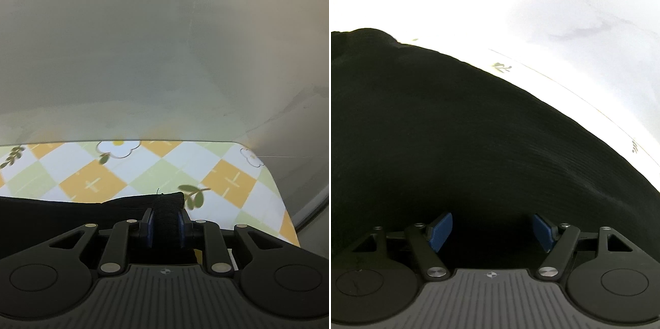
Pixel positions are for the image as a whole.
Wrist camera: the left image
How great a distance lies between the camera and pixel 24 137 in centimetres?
19.6

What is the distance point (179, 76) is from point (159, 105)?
0.038 meters

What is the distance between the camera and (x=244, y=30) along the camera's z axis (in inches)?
4.98

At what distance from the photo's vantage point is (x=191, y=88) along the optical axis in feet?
0.581

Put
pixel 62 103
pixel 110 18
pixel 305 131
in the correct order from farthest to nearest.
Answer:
pixel 305 131, pixel 62 103, pixel 110 18

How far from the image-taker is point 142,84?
0.559ft

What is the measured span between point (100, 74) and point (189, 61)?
0.272 feet

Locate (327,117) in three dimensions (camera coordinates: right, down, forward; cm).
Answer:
(24.8, -7.7, 20.2)

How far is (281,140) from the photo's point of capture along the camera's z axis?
239 millimetres

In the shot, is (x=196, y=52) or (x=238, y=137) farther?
(x=238, y=137)

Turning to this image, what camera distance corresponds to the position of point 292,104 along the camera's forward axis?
0.619ft

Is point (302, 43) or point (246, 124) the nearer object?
point (302, 43)

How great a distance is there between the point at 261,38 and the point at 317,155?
0.267 m

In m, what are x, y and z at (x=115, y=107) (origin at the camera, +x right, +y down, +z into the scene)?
(-0.051, -0.060, 0.188)

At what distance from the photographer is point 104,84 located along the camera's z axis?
0.166 metres

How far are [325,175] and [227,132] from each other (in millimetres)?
349

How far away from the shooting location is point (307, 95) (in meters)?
0.176
